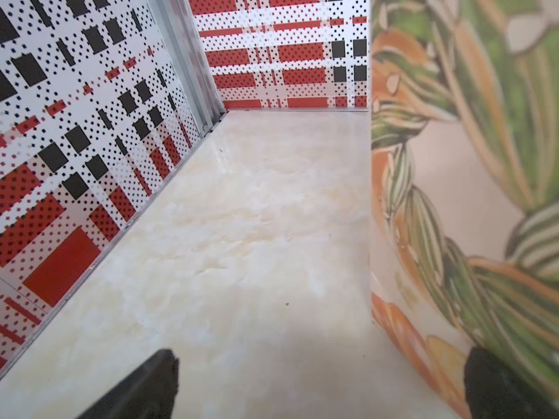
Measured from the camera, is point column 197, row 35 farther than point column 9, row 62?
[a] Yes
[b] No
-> a
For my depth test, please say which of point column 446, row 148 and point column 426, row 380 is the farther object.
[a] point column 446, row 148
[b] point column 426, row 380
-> b
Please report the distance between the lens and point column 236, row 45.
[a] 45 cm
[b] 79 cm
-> a
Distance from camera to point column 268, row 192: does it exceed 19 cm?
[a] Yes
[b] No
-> a
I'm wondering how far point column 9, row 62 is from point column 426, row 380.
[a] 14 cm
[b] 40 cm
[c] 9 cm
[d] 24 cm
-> b
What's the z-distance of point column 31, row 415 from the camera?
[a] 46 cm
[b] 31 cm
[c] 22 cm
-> c
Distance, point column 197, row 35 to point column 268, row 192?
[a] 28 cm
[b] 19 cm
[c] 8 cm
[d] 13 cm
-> a
